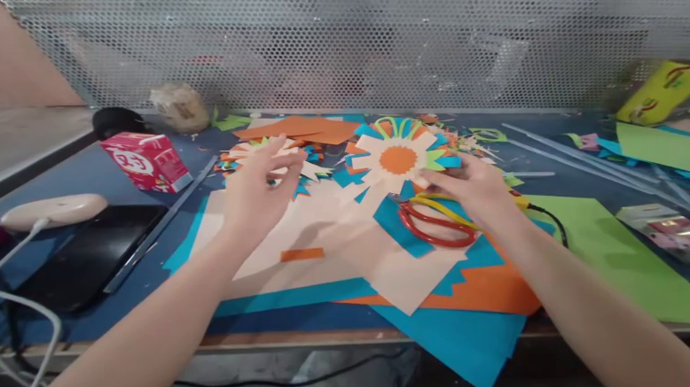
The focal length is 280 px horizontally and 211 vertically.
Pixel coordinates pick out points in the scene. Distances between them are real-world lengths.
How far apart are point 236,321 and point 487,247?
276 millimetres

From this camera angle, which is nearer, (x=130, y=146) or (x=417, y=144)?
(x=417, y=144)

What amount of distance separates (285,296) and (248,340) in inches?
1.97

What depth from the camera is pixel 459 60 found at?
0.80 meters

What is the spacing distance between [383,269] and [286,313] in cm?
10.7

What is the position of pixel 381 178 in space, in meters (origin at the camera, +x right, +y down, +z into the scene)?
(0.041, -0.023, 0.310)

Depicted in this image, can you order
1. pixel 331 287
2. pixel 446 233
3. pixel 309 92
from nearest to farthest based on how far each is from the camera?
pixel 331 287 < pixel 446 233 < pixel 309 92

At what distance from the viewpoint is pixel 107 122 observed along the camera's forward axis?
1.706 feet

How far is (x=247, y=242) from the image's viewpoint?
0.26 m

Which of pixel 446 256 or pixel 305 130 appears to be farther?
pixel 305 130

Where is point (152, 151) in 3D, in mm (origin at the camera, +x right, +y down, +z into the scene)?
(-247, -72, 362)

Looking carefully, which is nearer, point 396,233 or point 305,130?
point 396,233

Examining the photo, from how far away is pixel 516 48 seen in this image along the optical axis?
796 millimetres

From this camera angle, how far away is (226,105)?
671 mm

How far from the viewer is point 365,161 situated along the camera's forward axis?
30.6 cm

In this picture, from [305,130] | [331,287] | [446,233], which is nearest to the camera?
[331,287]

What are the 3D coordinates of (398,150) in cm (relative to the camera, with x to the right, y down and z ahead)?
(5.8, -6.3, 30.1)

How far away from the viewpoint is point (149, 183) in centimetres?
41.2

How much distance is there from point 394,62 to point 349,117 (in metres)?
0.34

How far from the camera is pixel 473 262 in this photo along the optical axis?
0.32 m

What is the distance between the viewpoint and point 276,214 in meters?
0.27

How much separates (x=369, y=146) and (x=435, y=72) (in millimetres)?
684

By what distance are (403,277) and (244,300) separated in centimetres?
15.7
